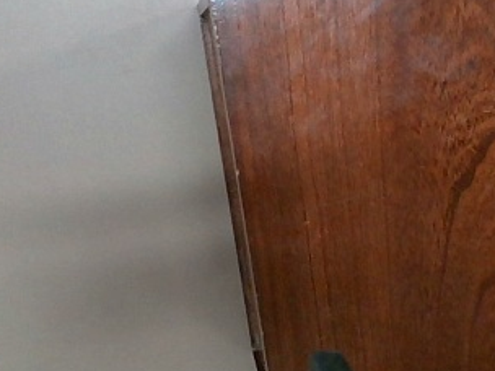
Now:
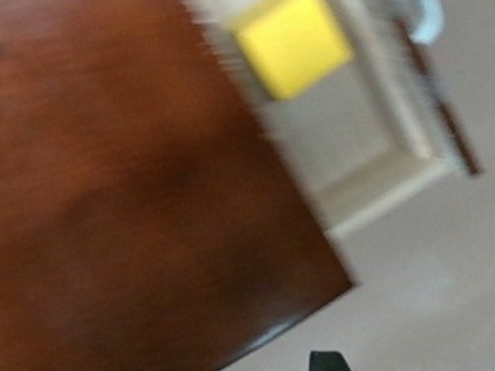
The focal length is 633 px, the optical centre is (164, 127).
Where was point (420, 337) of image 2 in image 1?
out of view
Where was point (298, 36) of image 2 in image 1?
out of view
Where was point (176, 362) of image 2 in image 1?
out of view
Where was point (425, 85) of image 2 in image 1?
out of view
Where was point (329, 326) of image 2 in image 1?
out of view
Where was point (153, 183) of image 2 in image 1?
out of view
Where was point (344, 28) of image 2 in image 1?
out of view
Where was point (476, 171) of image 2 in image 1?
out of view
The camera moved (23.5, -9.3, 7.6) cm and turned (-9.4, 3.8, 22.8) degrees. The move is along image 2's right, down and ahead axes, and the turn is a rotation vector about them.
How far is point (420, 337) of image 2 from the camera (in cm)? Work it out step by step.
Same point in image 1: out of view, so can't triangulate
Depth ≈ 64.4 cm
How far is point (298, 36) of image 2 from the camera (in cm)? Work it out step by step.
Same point in image 1: out of view, so can't triangulate
Depth ≈ 36.3 cm
